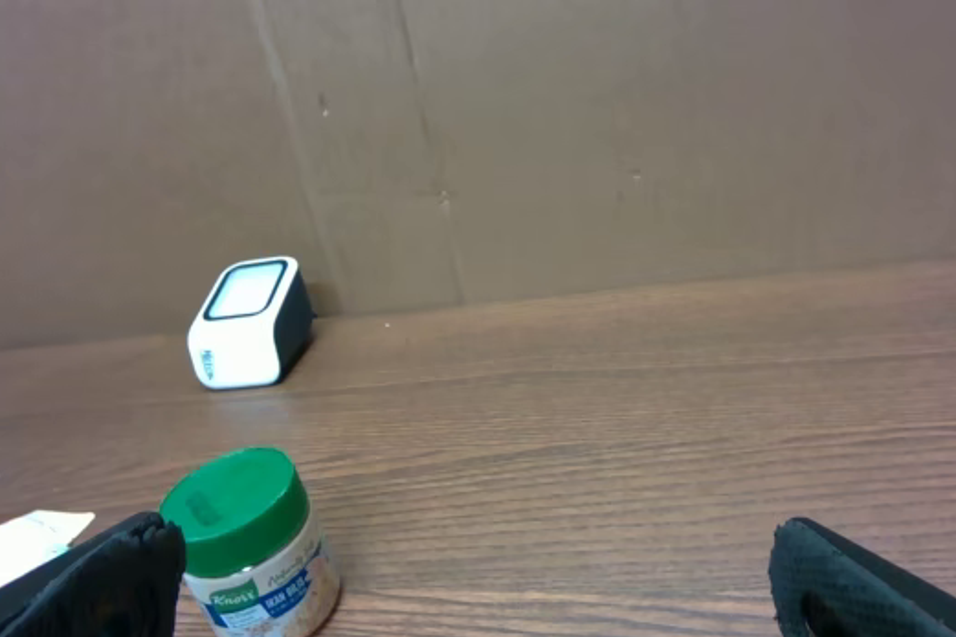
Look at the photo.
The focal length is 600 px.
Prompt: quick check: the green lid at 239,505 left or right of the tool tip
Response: Left

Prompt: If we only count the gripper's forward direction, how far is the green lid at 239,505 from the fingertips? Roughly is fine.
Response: 145 mm

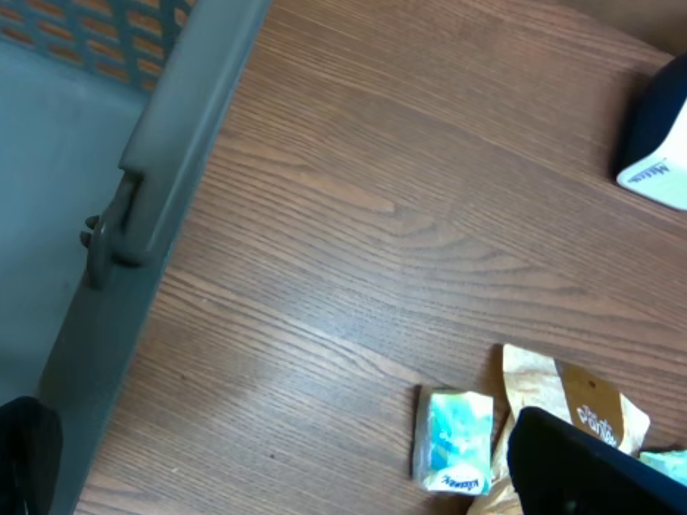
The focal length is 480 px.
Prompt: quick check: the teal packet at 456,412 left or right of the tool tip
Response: Right

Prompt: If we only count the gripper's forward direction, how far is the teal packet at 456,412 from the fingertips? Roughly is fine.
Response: 198 mm

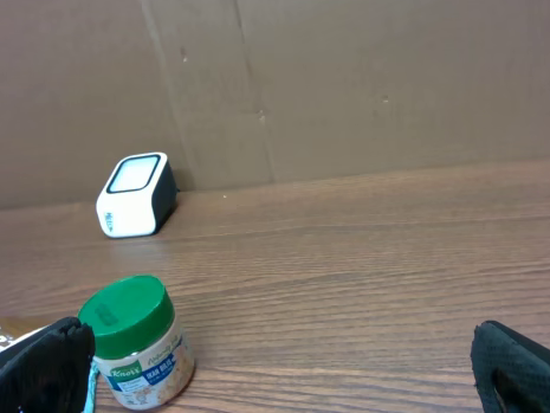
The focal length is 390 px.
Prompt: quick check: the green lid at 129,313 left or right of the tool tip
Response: Left

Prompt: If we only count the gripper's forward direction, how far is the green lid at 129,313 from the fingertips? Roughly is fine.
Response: 145 mm

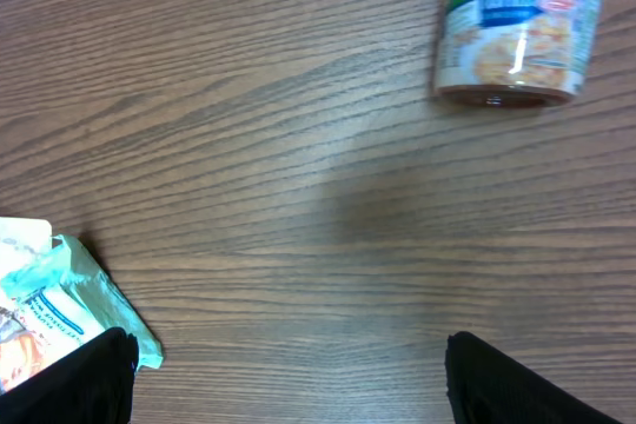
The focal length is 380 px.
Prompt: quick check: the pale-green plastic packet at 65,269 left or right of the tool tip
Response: Left

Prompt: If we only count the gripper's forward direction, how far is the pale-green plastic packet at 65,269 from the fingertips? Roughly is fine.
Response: 152 mm

